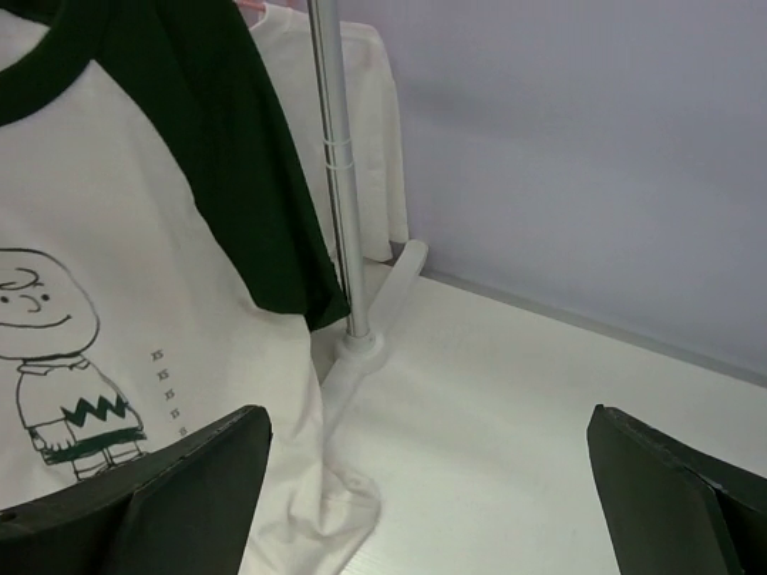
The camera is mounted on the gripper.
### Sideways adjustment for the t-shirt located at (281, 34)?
12.4 centimeters to the left

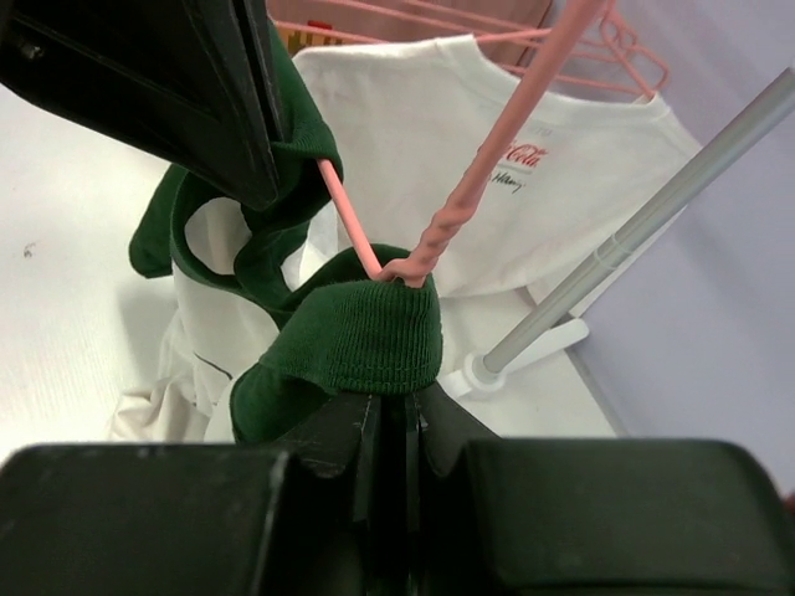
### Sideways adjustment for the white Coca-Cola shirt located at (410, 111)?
1.2 centimeters to the right

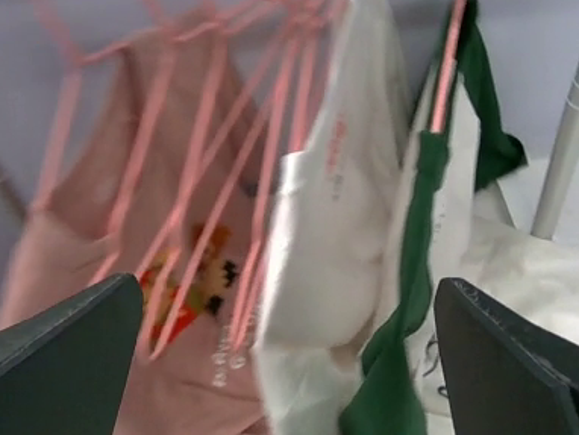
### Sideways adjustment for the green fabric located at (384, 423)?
6.0 centimeters to the right

